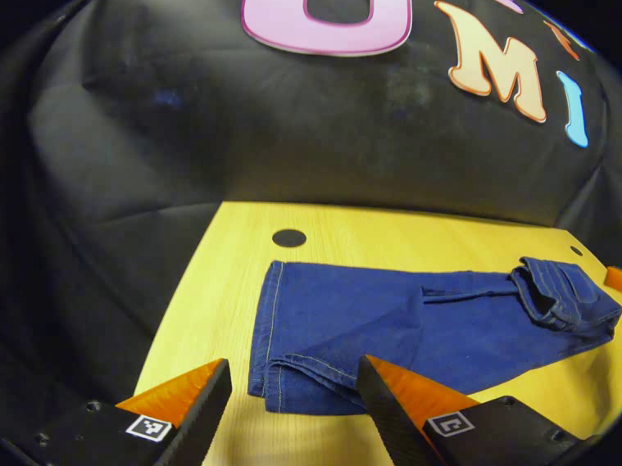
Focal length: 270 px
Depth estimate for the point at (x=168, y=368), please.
I'd say 19.2 cm.
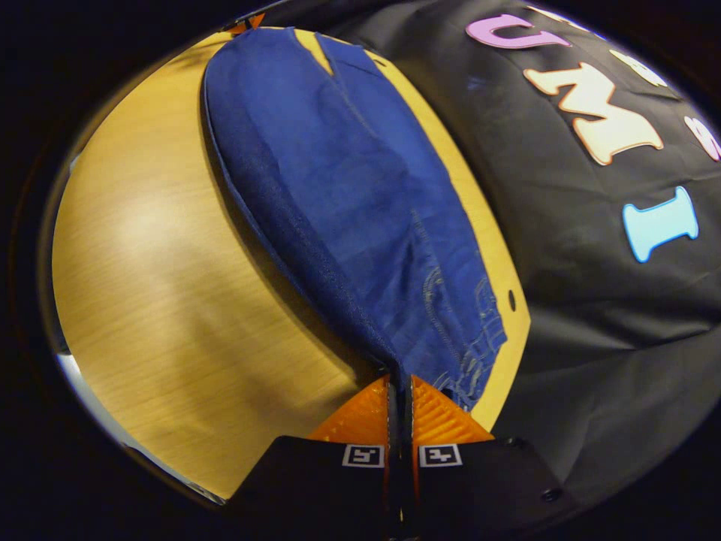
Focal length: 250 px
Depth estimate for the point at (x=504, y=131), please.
I'd say 42.6 cm.
